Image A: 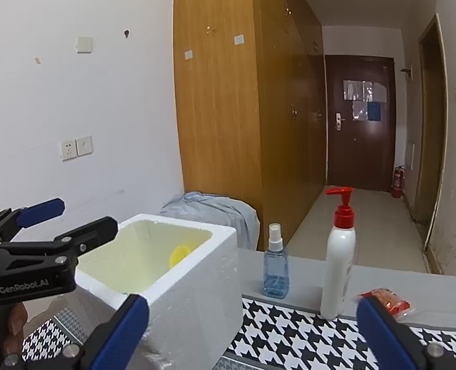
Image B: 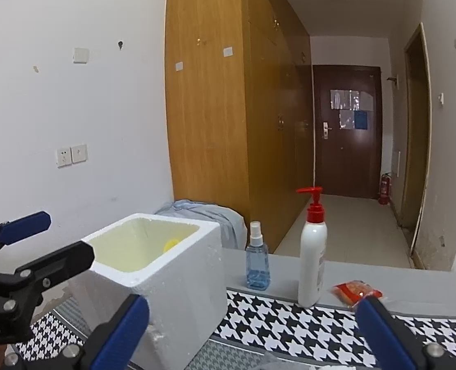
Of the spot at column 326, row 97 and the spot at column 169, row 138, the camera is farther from the spot at column 326, row 97.
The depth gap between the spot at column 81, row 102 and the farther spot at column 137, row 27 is 24.0cm.
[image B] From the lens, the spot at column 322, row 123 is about 353.2cm away.
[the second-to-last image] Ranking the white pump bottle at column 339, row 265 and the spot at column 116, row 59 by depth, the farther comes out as the spot at column 116, row 59.
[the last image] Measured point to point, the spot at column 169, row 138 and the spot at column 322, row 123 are 263.5cm apart.
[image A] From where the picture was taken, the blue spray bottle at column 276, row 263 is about 38.1cm away.
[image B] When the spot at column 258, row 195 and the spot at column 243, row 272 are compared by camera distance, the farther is the spot at column 258, row 195.
